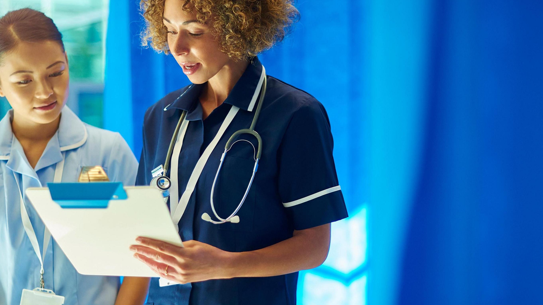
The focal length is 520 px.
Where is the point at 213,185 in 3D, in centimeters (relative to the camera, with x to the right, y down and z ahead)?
(-12, 7, 107)

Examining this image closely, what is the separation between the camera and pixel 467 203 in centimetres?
184

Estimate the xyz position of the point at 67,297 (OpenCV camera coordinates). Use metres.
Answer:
(-0.49, 0.35, 1.28)

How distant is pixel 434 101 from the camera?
1.88 m

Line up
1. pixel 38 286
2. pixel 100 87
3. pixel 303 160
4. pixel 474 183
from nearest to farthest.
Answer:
pixel 303 160, pixel 38 286, pixel 474 183, pixel 100 87

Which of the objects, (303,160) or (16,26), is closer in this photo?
(303,160)

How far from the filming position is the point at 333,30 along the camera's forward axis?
2.00 m

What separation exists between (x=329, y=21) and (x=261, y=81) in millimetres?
947

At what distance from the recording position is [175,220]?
111cm

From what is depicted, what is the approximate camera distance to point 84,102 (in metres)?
2.74

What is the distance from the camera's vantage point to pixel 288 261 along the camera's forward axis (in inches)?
41.1

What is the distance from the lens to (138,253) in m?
0.93

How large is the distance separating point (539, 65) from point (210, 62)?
128 centimetres

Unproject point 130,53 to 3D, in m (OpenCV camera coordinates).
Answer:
(-0.53, -0.37, 2.01)

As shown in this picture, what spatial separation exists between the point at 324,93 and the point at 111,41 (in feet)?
2.74

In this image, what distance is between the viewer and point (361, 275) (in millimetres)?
2000

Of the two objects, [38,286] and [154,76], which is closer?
[38,286]

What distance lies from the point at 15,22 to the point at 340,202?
0.92 m

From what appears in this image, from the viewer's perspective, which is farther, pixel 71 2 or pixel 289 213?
pixel 71 2

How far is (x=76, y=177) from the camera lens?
133 cm

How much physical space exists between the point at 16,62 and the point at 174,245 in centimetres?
72

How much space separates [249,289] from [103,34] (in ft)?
7.53

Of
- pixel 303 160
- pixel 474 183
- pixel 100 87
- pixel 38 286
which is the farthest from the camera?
pixel 100 87
